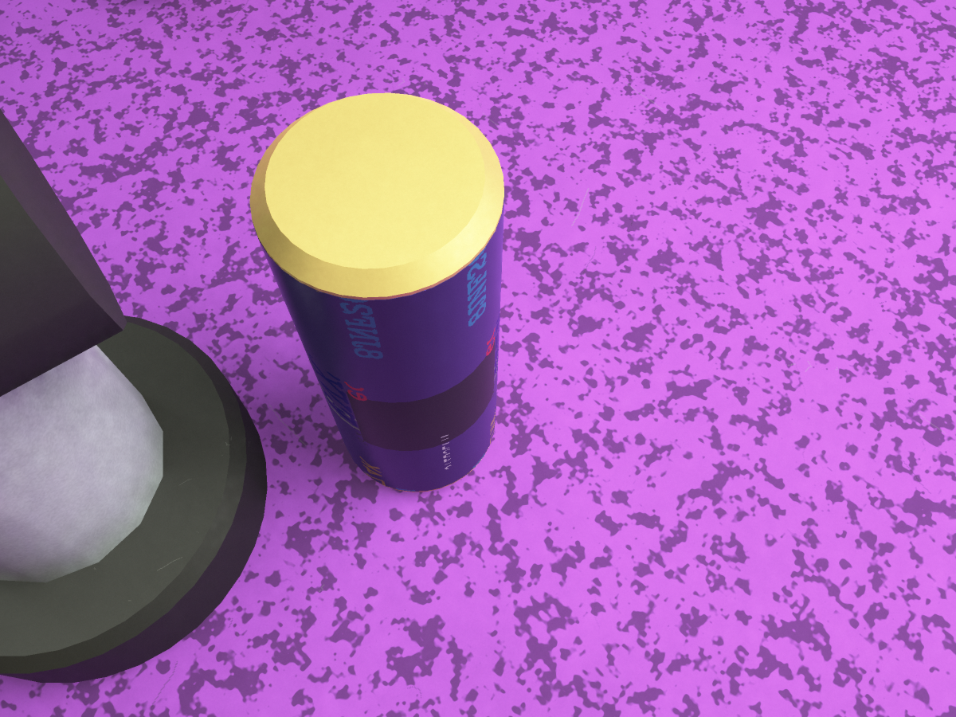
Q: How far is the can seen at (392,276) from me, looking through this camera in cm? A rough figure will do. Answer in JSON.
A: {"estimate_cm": 16}
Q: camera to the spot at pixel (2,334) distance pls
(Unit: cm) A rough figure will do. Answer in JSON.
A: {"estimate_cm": 13}
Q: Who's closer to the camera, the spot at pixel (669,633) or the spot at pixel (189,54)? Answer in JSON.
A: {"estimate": "spot at pixel (669,633)"}
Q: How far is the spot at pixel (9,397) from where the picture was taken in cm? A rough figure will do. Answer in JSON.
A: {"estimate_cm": 17}
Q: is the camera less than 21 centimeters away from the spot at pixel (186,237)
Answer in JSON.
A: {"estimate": false}
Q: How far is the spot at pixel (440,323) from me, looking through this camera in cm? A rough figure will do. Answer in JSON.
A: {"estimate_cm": 18}
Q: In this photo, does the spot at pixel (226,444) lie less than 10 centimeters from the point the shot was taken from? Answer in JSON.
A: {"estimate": false}
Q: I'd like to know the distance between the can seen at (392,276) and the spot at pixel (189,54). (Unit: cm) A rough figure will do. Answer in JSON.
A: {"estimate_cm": 27}
